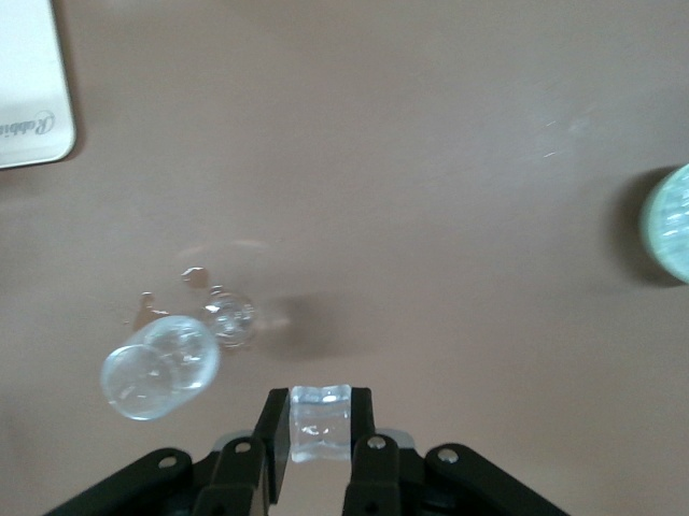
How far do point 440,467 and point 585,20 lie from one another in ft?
1.706

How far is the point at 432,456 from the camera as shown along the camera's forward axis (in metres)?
0.109

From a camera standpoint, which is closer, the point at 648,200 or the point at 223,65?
the point at 648,200

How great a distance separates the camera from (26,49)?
1.643 ft

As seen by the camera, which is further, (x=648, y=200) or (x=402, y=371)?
(x=402, y=371)

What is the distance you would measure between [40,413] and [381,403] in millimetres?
465

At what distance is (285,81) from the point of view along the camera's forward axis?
482mm

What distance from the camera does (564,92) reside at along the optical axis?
458 mm

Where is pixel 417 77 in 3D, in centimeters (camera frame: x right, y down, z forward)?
(7.9, -20.6, 46.9)

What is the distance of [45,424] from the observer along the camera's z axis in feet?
1.852

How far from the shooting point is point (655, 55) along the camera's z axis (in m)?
0.446

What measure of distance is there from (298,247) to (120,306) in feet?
0.814

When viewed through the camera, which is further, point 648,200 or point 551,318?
point 551,318

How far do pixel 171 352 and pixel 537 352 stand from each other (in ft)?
1.325

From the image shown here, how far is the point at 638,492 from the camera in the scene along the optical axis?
504 millimetres

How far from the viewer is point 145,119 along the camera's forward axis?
501 millimetres

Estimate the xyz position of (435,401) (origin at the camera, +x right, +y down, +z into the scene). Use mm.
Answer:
(109, 175, 512)
